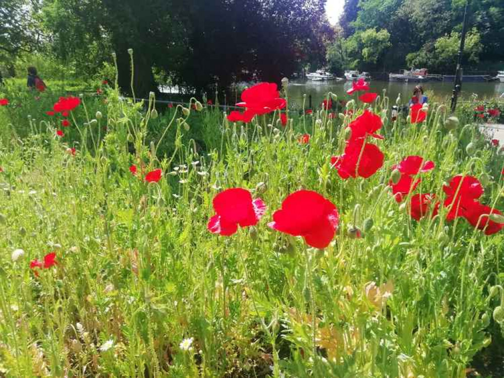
> Depth of the red poppy flower at column 307, row 218 from the viewer?
(A) 124.2 cm (B) 64.0 cm
B
> How far away from the viewer does pixel column 304, row 225 sit?
(A) 14.8 cm (B) 64.0 cm (C) 39.2 cm (D) 24.1 cm
B
> Estimate depth: pixel column 112, row 298.
(A) 34.1 cm (B) 71.2 cm
B
> depth of pixel column 224, row 199
(A) 301.9 cm (B) 65.8 cm (C) 30.7 cm (D) 141.0 cm
B
> Estimate depth: pixel column 361, row 127.
(A) 68.7 cm (B) 24.9 cm (C) 41.4 cm
A
> Work out how far the red poppy flower at column 307, row 218 is from pixel column 112, row 298.
(A) 43.6 cm (B) 28.3 cm (C) 103.2 cm (D) 67.1 cm
B
> Estimate the distance that separates pixel column 304, row 225 and pixel column 361, row 127.
(A) 2.3 cm (B) 15.2 cm (C) 4.3 cm (D) 8.1 cm
B
